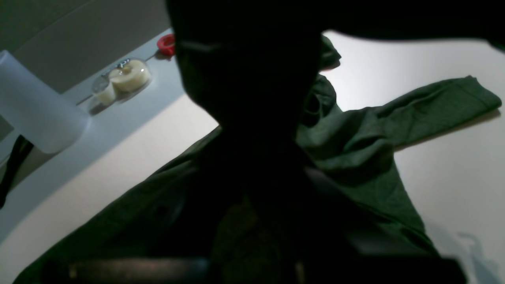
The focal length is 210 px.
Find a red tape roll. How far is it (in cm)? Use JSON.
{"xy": [166, 44], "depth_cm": 39.0}
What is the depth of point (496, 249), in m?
0.154
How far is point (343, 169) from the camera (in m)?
0.182
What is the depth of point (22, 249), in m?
0.231
